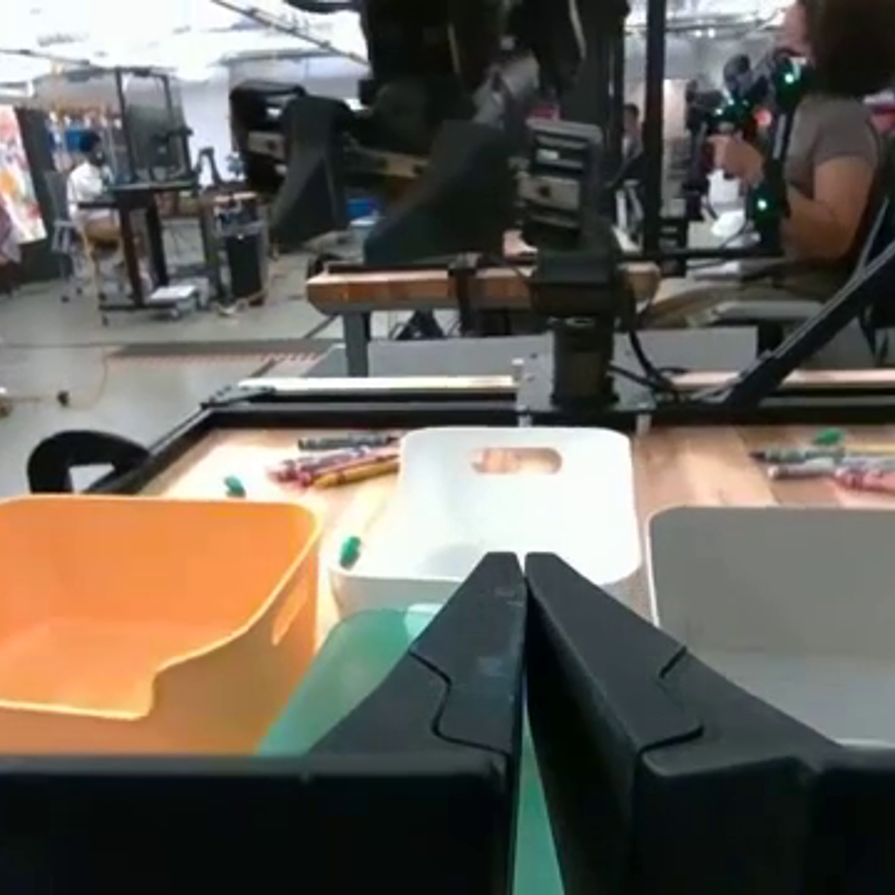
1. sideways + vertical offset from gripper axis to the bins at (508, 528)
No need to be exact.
Right by 0.02 meters, down by 0.17 meters.
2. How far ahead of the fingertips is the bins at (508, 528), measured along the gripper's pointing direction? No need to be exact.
0.38 meters.
